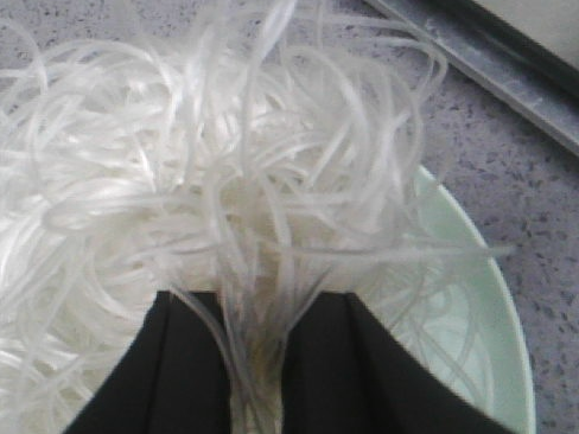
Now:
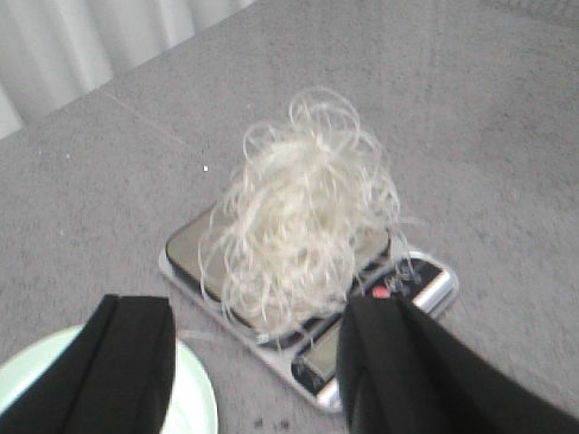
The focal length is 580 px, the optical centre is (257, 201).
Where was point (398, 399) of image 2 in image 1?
on the gripper
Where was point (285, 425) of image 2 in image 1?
out of view
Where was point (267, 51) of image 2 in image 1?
out of view
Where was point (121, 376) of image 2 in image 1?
on the gripper
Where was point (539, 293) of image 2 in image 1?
out of view
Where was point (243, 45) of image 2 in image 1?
out of view
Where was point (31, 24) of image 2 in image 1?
out of view
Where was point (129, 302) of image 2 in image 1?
on the gripper
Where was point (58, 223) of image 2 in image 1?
out of view
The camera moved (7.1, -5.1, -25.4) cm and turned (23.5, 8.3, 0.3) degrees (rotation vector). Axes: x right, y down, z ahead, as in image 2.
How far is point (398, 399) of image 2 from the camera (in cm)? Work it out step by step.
Match in image 1: it moves with the camera, so can't triangulate
Depth ≈ 8.7 cm
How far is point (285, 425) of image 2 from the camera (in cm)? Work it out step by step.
Match in image 1: out of view, so can't triangulate
Depth ≈ 38.7 cm
